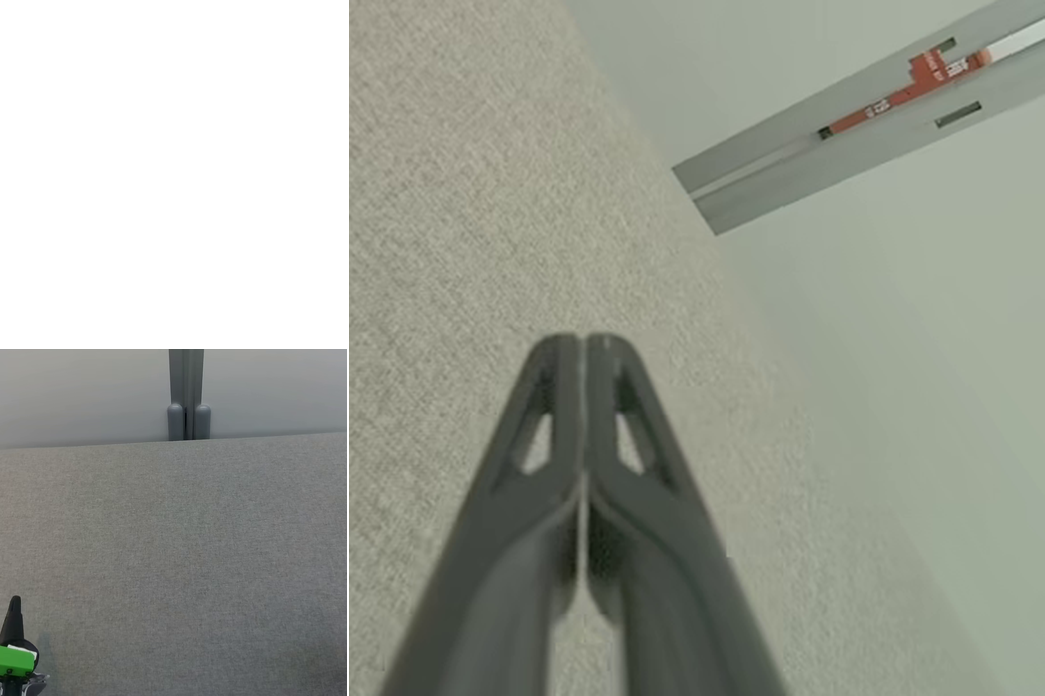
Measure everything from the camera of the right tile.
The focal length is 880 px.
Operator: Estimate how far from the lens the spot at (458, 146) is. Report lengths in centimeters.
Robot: 25.9 cm.
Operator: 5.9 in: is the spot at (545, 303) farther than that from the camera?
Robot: yes
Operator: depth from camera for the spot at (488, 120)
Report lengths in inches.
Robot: Maybe 11.1 in.
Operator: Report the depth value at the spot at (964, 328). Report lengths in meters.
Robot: About 0.843 m.
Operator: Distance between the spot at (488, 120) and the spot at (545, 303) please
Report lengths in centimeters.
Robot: Roughly 6.7 cm in a straight line.
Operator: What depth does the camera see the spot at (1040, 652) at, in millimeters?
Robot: The spot at (1040, 652) sits about 1106 mm away.
